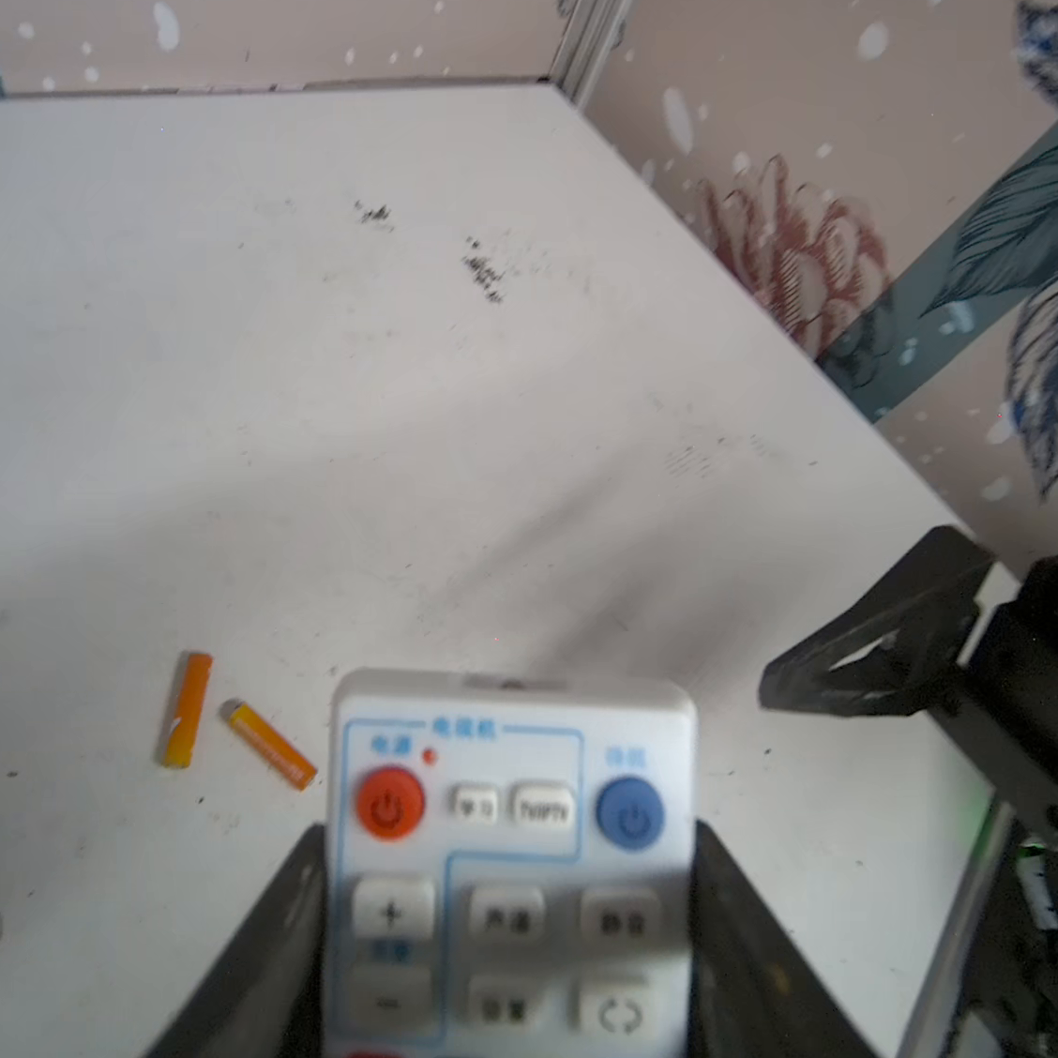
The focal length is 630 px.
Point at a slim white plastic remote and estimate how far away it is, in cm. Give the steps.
Location: (509, 822)
Endpoints: (330, 867), (689, 876)
Span in pixels = √((689 - 330)² + (876 - 867)²) = 359 px
Real span ≈ 4.6 cm
Depth = focal length × real span / span in pixels = 630 × 4.6 / 359 = 8.1 cm
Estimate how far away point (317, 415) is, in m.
0.37
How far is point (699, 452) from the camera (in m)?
0.48
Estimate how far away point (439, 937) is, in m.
0.08
